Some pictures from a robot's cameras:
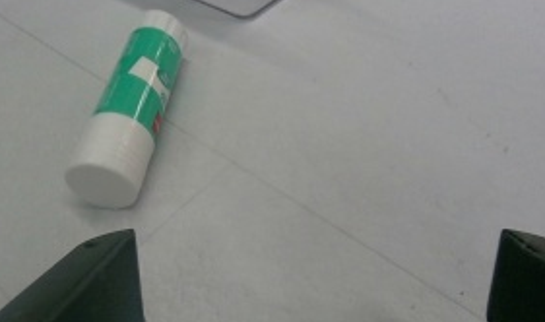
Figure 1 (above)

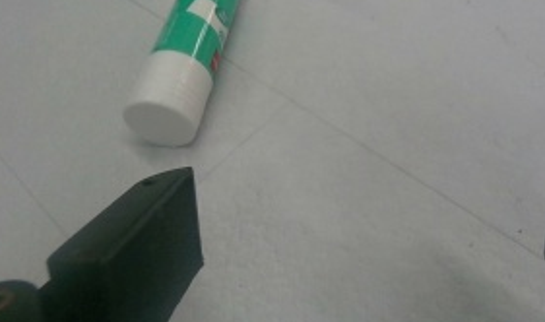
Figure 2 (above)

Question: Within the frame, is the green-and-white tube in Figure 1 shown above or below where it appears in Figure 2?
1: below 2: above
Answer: 1

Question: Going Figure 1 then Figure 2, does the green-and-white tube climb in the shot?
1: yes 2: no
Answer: 1

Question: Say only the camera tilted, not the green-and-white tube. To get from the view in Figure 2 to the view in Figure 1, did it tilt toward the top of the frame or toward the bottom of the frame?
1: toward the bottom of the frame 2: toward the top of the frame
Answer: 2

